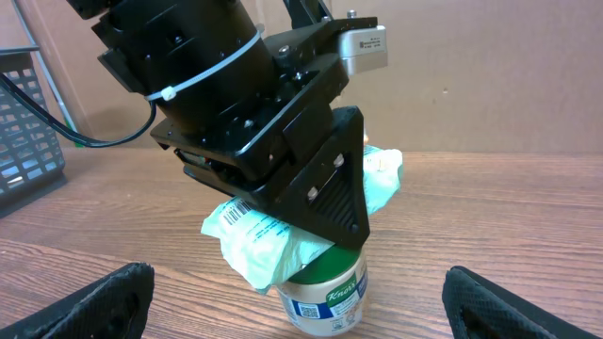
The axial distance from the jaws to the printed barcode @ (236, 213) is 6 centimeters.
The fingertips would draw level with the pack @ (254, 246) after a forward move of 4 centimeters.
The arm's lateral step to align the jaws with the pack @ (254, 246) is 2 centimeters left.
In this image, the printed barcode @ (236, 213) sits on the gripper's left.
